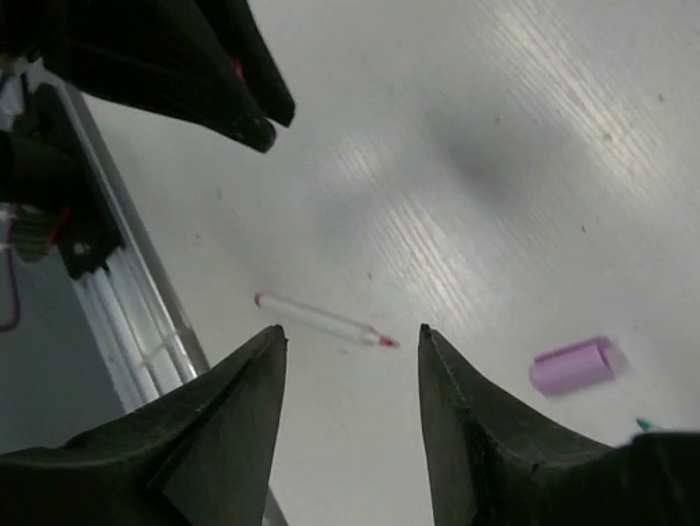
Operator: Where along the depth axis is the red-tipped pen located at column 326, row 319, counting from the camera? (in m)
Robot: Looks like 0.382 m.
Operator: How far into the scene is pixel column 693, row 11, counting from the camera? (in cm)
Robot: Close to 27.8 cm.
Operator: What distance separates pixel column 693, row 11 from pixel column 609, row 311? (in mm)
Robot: About 161 mm.
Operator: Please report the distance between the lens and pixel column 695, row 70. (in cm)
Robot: About 27.7 cm from the camera.
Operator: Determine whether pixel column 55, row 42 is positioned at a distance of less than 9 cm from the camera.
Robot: Nope.
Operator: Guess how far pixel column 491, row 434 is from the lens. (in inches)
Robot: About 3.1 in from the camera.
